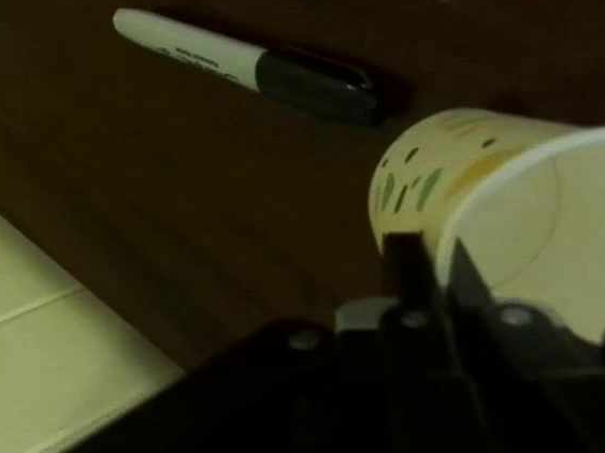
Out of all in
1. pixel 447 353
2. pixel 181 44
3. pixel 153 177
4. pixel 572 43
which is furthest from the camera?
pixel 153 177

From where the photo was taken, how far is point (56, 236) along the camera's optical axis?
1.456 feet

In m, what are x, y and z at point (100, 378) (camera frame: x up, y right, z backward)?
(-0.079, -0.105, -0.412)

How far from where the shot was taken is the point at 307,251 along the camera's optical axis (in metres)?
0.336

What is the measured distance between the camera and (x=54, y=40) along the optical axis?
393mm

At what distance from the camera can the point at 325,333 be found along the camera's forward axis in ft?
0.406

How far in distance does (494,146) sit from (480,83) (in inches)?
3.62

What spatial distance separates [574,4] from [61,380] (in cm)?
30.1

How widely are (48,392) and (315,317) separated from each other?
0.149 meters

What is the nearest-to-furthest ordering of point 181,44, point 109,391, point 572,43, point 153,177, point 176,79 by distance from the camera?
point 572,43 < point 181,44 < point 176,79 < point 153,177 < point 109,391

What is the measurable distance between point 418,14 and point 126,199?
0.191 meters

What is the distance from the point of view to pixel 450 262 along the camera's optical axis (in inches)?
5.92

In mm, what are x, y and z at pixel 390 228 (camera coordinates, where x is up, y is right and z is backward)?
(0, 23, -203)

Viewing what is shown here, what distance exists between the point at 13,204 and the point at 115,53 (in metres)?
0.139

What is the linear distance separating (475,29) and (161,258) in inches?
7.97

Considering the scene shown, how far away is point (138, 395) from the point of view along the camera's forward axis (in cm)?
41.0

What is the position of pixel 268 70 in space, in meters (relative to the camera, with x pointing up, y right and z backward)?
(0.059, -0.013, -0.295)

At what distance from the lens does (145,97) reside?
0.367 m

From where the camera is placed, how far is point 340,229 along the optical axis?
322mm

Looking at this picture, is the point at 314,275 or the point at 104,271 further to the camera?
the point at 104,271

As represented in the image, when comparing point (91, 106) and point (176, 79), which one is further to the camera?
point (91, 106)

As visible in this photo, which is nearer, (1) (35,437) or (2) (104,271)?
(1) (35,437)

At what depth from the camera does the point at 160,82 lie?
358mm
